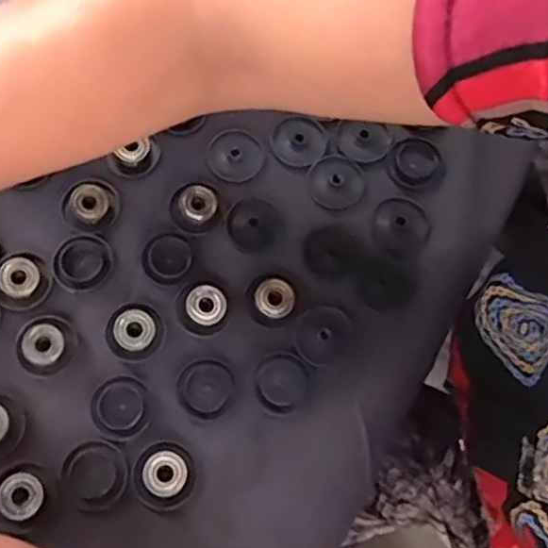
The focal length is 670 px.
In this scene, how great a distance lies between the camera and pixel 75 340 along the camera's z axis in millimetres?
360

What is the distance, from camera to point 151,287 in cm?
37.1

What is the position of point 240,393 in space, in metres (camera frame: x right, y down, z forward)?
(-0.018, 0.065, 0.362)

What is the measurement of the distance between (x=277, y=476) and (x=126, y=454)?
79 millimetres

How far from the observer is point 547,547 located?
318 millimetres

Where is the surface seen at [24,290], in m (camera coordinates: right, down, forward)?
(-0.136, 0.009, 0.357)

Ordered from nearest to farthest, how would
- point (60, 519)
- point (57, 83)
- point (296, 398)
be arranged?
point (57, 83) → point (60, 519) → point (296, 398)

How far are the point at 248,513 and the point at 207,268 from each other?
132 mm

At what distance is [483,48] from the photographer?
0.634 ft

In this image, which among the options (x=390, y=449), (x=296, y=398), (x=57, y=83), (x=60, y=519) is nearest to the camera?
(x=57, y=83)

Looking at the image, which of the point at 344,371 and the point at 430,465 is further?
the point at 430,465

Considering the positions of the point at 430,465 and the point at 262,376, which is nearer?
the point at 262,376

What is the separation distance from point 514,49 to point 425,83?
0.093 ft

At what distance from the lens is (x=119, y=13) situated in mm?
231

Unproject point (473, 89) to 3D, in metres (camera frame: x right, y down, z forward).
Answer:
(0.060, -0.056, 0.204)

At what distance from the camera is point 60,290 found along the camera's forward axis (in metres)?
0.37

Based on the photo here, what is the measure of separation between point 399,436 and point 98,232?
22.3 centimetres

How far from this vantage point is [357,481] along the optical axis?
35.7 cm

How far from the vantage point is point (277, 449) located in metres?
0.36

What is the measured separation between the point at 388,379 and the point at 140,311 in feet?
0.46

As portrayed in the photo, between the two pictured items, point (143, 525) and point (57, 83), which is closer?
point (57, 83)

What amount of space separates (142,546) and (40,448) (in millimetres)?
72

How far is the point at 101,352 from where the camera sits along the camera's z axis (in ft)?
1.18
